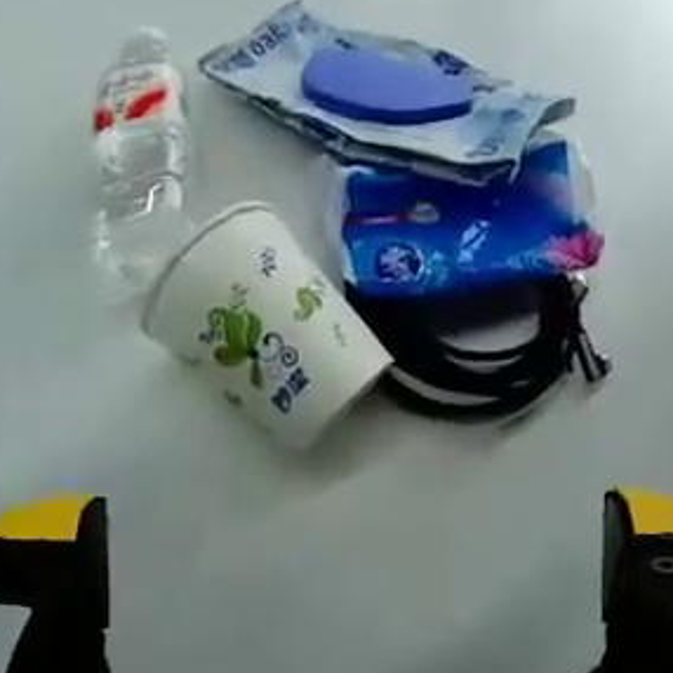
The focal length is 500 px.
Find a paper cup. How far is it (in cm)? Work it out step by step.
Location: (243, 309)
Edges: (185, 248), (345, 407)
Apparent size = sqrt((345 - 185)**2 + (407 - 248)**2) = 226 px
Physical size ~ 8.1 cm
Distance = focal length * physical size / apparent size = 500 * 8.1 / 226 = 17.9 cm
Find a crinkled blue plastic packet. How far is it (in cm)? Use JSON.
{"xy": [474, 147], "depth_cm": 22.2}
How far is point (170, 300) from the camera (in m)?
0.176
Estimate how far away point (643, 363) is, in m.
0.230
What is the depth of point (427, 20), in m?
0.359
